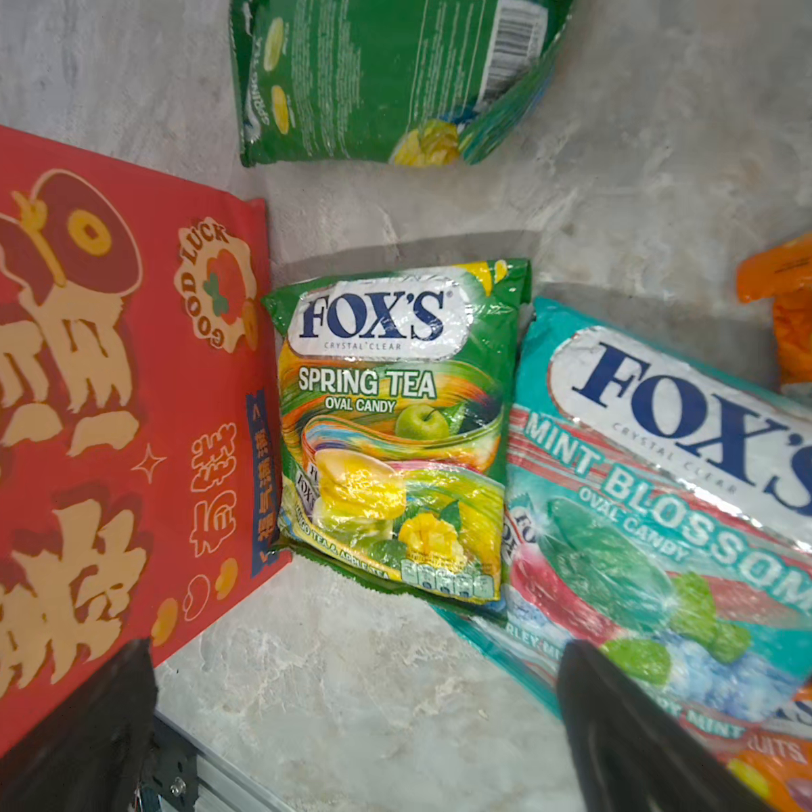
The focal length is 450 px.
**Question:** Tool tip moves 24cm along its heading. Still short of the green packet at (408, 82) afterwards? (yes/no)
**Answer:** no

**Question:** Based on the hand-eye camera, up or down to aim at the green packet at (408, 82)? Use a full sentence.
**Answer:** In the camera picture, the vertical way to aim at the green packet at (408, 82) is up.

**Question:** What side-to-side motion aligns the claw with the green packet at (408, 82) (cm)? Round it. Use a full sentence.
**Answer:** With respect to the gripper tips, the lateral displacement of the green packet at (408, 82) is 2cm to the right.

